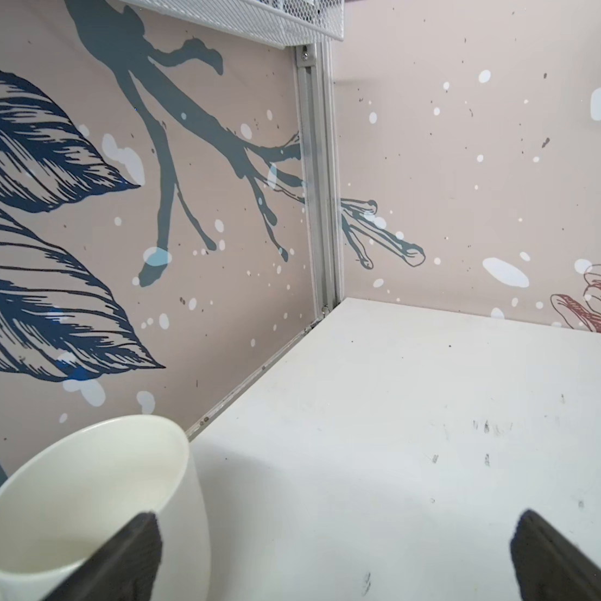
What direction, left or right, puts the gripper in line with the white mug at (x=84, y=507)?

Left for the white mug at (x=84, y=507).

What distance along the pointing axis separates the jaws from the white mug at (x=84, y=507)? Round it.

0.06 m in the pointing direction.

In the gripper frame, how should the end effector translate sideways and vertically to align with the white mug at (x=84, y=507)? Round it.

Shift 0.13 m to the left and 0.08 m down.

